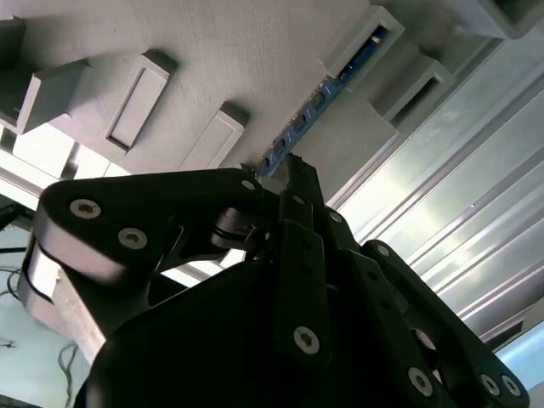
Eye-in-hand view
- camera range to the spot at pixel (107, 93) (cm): 18.8
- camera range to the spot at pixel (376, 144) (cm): 20.1
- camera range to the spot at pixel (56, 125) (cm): 20.1
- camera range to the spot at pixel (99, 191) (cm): 8.4
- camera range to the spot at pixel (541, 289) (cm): 26.3
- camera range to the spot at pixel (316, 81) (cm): 18.2
